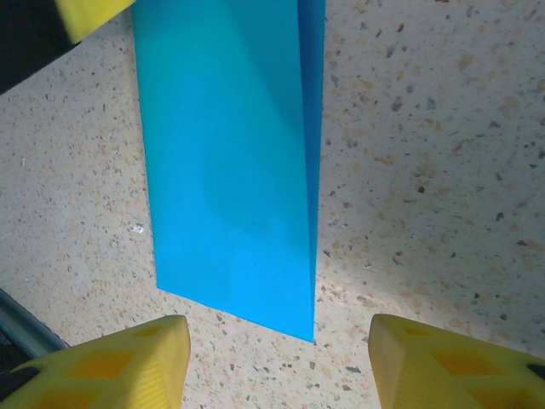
How far must the fingertips go to be at the thin cyan-blue paper sheet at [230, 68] (millimetres)? 104mm
